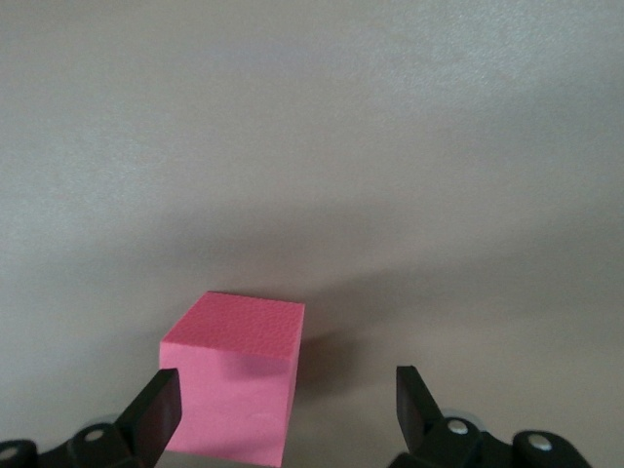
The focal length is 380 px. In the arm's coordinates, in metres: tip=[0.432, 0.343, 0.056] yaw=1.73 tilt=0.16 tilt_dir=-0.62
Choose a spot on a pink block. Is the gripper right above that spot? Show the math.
Pink block: at (232, 346)
Going straight down, the gripper lands at: (289, 372)
Offset right in the picture ≈ -0.027 m
Offset up in the picture ≈ 0.009 m
Picture right, in the arm's axes = (cos(yaw), sin(yaw)) = (cos(1.73), sin(1.73)) = (-0.159, 0.987)
Picture up, in the arm's axes = (-sin(yaw), cos(yaw)) = (-0.987, -0.159)
Move = offset right × picture right + offset up × picture up = -0.027 × (-0.159, 0.987) + 0.009 × (-0.987, -0.159) = (-0.005, -0.028) m
Goal = tip + move = (0.432, 0.343) + (-0.005, -0.028) = (0.427, 0.315) m
Length of the move = √((-0.005)² + (-0.028)²) = 0.028 m
Lined up (within 0.02 m)? 0.028 ≥ 0.02, so no
